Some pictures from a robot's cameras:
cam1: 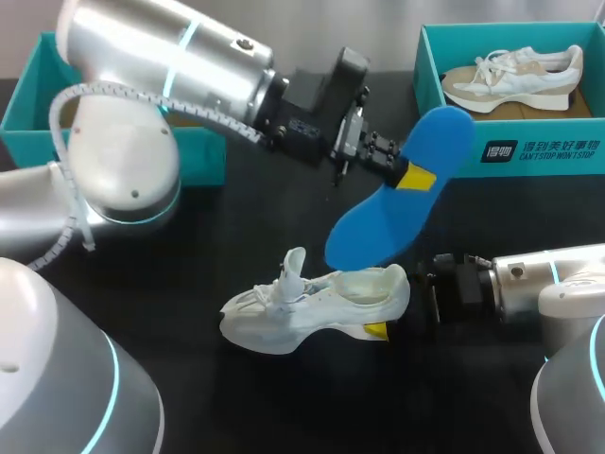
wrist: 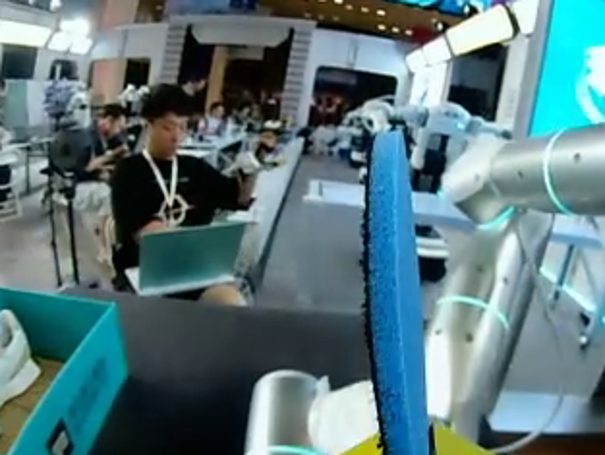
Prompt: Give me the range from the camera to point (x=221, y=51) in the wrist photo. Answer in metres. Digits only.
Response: 6.49

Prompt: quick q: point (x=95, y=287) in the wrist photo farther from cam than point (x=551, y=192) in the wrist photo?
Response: Yes.

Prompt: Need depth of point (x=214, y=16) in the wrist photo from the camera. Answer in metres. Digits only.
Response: 6.30

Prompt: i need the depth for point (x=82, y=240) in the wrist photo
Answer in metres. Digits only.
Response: 3.22

